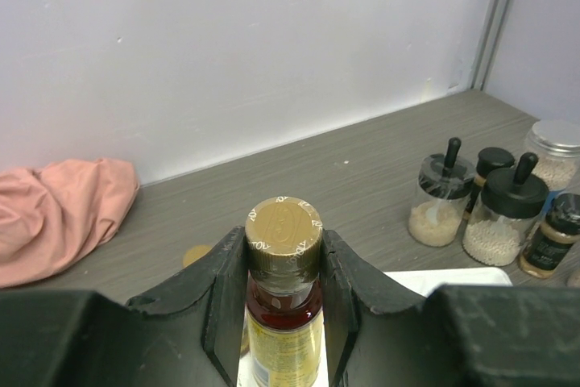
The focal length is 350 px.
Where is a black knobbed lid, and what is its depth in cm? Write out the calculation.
Position in the image: (515, 191)
Edge pixels: (488, 207), (540, 179)
Size in the image = √((540 - 488)² + (207 - 179)²) = 59 px
Physical size ≈ 6.4 cm
Distance = focal length × physical size / size in the image = 350 × 6.4 / 59 = 38.0 cm
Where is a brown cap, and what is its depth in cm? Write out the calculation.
Position in the image: (283, 221)
Edge pixels: (283, 197), (283, 293)
Size in the image = 293 - 197 = 96 px
Physical size ≈ 3.5 cm
Distance = focal length × physical size / size in the image = 350 × 3.5 / 96 = 12.8 cm
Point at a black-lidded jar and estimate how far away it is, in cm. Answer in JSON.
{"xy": [572, 214], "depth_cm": 34.8}
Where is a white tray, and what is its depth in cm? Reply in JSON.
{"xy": [420, 281], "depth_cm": 38.9}
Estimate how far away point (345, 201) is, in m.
0.54
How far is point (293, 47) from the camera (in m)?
0.60
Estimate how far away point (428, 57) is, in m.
0.72
